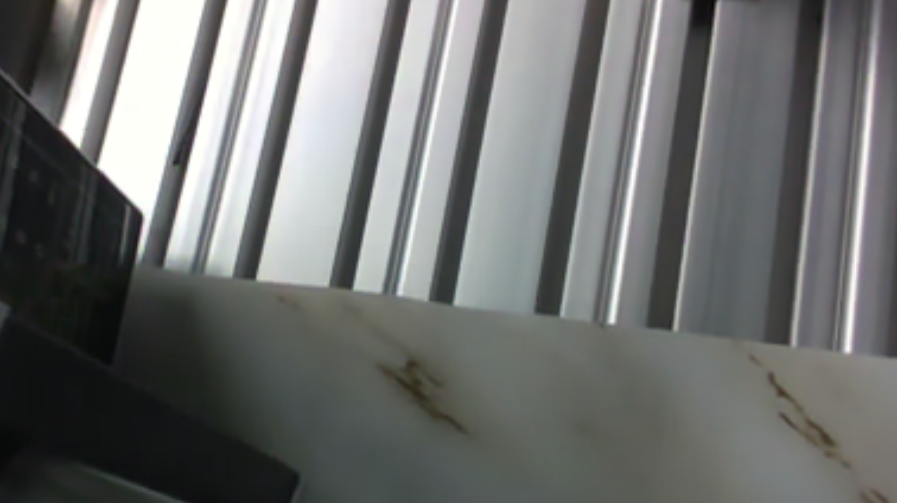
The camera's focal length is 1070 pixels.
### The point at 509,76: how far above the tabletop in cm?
0.0

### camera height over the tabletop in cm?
42.8

